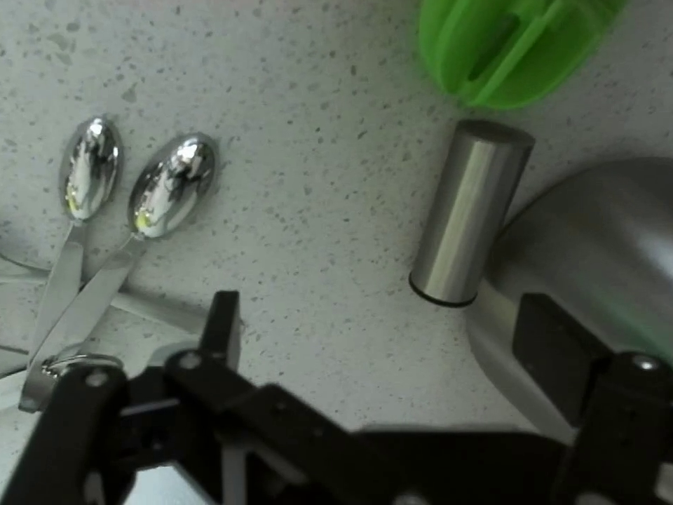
What does the cylinder near column 489, row 151 measure across (millimetres)? Roughly is fine. Return JSON. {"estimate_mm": 31}
Estimate how far from the lens the cylinder near column 489, row 151 is. [millimetres] Roughly is fine. Return JSON. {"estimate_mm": 206}
how long the cylinder near column 489, row 151 in real life
[millimetres] Roughly is fine. Return JSON. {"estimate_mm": 84}
